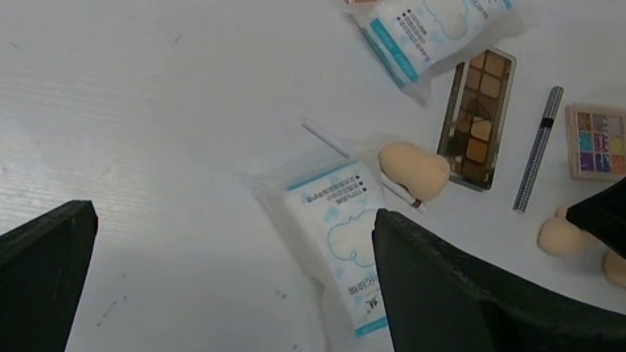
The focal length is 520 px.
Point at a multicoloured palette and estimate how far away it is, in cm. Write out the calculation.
Position in the image: (600, 131)
Endpoints: (600, 107), (600, 179)
Span in pixels = 179 - 107 = 72 px
Physical span: about 7.0 cm
Distance = focal length * physical span / span in pixels = 520 * 7.0 / 72 = 50.6 cm
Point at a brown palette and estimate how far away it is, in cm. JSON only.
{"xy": [470, 138], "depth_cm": 45.2}
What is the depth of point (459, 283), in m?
0.091
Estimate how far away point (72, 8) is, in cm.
38.7
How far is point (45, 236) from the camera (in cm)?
11.5
